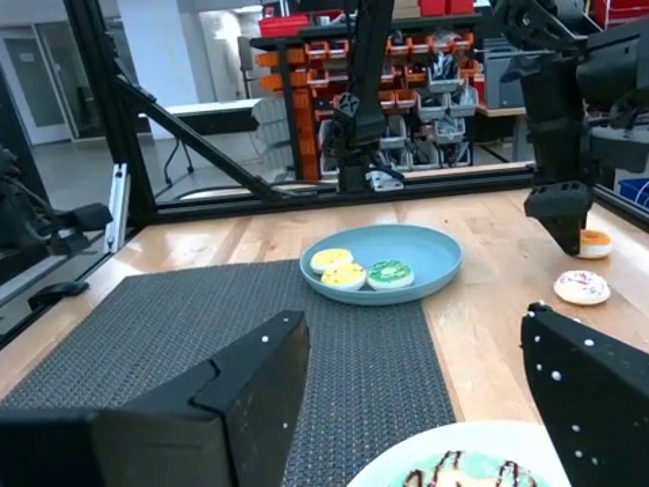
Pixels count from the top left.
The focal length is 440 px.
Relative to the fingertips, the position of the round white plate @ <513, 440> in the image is lower.
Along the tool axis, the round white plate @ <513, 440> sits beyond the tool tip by 9.9 centimetres.
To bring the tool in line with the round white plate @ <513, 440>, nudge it right.
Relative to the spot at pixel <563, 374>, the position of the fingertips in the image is higher.
